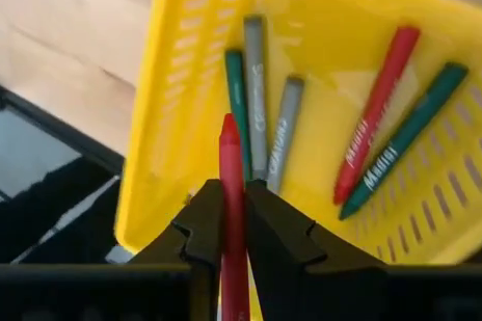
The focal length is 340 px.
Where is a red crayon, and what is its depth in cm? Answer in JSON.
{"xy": [406, 35], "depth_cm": 11.9}
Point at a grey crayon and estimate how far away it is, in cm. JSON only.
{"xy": [291, 102], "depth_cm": 15.3}
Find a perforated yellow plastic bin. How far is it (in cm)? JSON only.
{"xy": [459, 189], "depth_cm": 10.3}
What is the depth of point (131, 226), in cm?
17.1
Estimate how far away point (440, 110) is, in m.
0.128
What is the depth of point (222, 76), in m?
0.163
